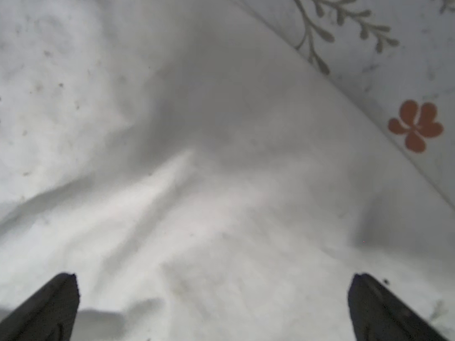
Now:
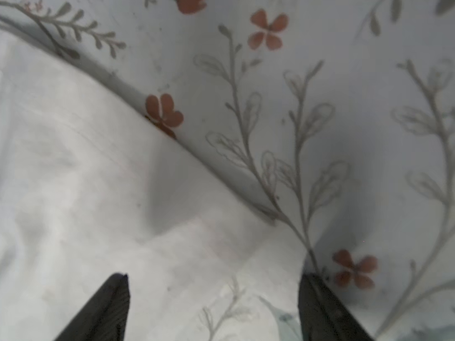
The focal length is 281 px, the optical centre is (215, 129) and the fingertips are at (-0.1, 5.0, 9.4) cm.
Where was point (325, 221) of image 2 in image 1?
out of view
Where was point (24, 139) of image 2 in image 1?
[211, 121]
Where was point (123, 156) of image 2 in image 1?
[341, 165]
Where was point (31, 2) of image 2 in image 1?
out of view
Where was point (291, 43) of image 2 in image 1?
out of view
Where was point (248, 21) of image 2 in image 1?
out of view
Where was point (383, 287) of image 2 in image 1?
out of view
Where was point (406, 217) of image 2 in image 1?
out of view
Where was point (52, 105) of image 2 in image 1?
[261, 90]
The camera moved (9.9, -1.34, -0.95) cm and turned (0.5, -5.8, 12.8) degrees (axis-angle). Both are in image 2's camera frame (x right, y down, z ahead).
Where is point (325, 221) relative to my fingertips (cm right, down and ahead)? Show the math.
In image 1: out of view, so can't triangulate
Depth ≈ 9.0 cm
Right of the camera = (x - centre x) × depth / focal length = (325 - 215) × 9.0 / 281 = 3.5 cm
Down from the camera = (y - centre y) × depth / focal length = (221 - 129) × 9.0 / 281 = 2.9 cm
From the fingertips = (right, down, depth) - fingertips = (3.5, 2.9, 9.0) - (-0.1, 5.0, 9.4) = (3.6, -2.1, -0.4) cm
If I closed now, would that point be between the fingertips? no
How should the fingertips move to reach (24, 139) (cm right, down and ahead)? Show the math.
In image 1: (211, 121)
Lens distortion: small
Without the rotation = (211, 121) rotated by (-0.5, 5.8, -12.8) degrees = (238, 121)
Parallax in x = 238 - 24 = 214 px
Pixels from centre = 238 - 215 = 23 px
Depth = (focal length × move right - pixels from centre × move ahead) / parallax = (281 × 9.9 - 23 × (-0.95)) / 214 = (2781.9 - (-21.85)) / 214 = 2803.75 / 214 = 13.1 cm
Right of the camera = (x - centre x) × depth / focal length = (24 - 215) × 13.1 / 281 = -8.9 cm
Down from the camera = (y - centre y) × depth / focal length = (139 - 129) × 13.1 / 281 = 0.5 cm
From the fingertips = (right, down, depth) - fingertips = (-8.9, 0.5, 13.1) - (-0.1, 5.0, 9.4) = (-8.8, -4.5, 3.7) cm
If I closed now, would that point be between the fingertips? no
